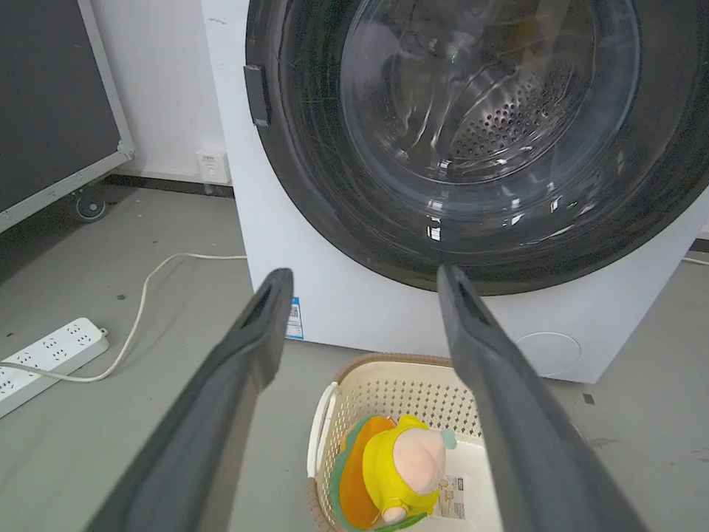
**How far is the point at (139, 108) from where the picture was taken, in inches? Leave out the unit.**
42.4

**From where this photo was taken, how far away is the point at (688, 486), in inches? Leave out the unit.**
19.4

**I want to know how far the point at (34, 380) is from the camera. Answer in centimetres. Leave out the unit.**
63.1

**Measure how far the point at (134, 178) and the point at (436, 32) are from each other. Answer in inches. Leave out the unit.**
47.3

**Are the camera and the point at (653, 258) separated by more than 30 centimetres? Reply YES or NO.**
YES

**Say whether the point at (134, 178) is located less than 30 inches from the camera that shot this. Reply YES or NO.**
NO

